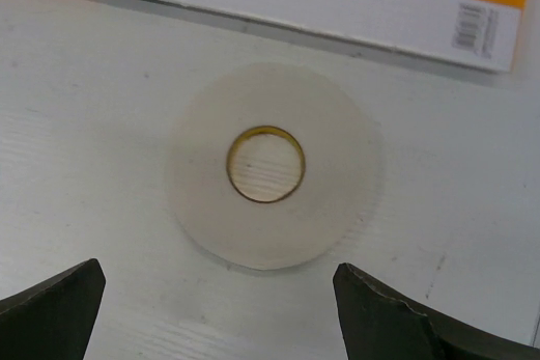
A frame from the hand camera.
1. Based on the image, is the flat white tape roll more than 2 inches across? Write 1 for yes and 0 for no.
1
2. Where is the orange notebook vertically in the frame compared to the flat white tape roll, up or down?
up
